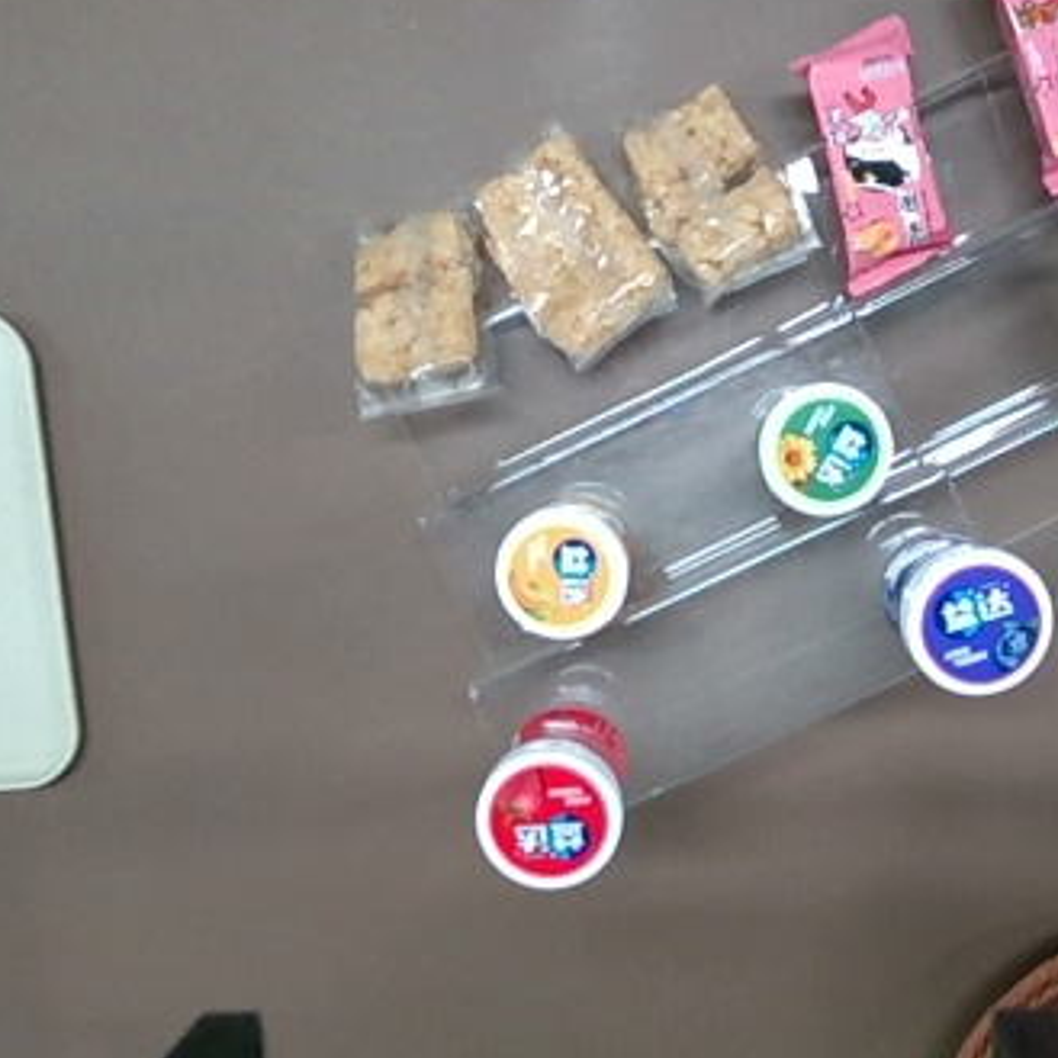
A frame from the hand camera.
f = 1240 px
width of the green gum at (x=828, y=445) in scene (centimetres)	5.6
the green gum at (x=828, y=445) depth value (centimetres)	51.4
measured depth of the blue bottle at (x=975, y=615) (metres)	0.459
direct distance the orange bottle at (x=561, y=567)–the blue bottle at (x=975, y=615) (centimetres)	17.2
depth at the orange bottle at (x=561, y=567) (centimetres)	51.7
